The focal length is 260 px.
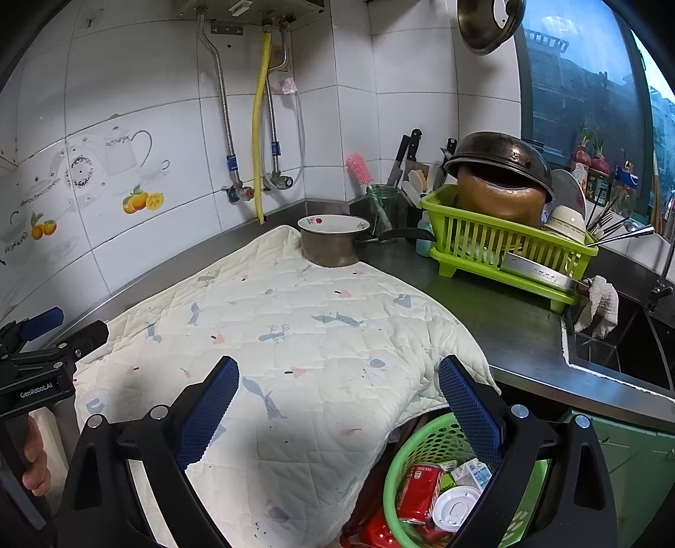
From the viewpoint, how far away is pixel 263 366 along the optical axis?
395 millimetres

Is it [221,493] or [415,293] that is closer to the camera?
[221,493]

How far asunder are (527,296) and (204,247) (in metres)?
0.786

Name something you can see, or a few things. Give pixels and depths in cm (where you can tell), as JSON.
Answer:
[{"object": "green dish rack", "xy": [506, 253], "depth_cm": 46.4}, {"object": "red drink can", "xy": [417, 491], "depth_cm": 31.3}, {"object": "sink", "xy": [624, 350]}, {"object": "small carton", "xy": [474, 470], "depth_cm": 33.9}, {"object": "green mesh bin", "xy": [425, 439]}, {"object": "metal saucepan", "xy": [333, 245], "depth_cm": 61.5}]

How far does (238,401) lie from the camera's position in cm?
33.8

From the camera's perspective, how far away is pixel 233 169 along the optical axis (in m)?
0.556

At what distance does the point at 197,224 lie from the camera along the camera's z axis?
0.556 m

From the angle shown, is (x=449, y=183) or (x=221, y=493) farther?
(x=449, y=183)

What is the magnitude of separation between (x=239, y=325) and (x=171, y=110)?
0.509 m

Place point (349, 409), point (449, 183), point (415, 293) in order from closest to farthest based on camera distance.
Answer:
point (349, 409), point (415, 293), point (449, 183)

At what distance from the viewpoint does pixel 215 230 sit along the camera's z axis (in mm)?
603

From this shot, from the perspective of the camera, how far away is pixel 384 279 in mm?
588

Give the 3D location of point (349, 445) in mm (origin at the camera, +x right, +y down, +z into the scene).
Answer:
(16, 197, 279)

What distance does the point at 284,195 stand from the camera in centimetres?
75.7

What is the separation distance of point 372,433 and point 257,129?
2.200ft

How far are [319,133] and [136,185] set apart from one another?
519 millimetres

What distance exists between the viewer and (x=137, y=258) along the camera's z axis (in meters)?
0.448

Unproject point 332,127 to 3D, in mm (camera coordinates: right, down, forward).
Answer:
(-14, -452, 640)
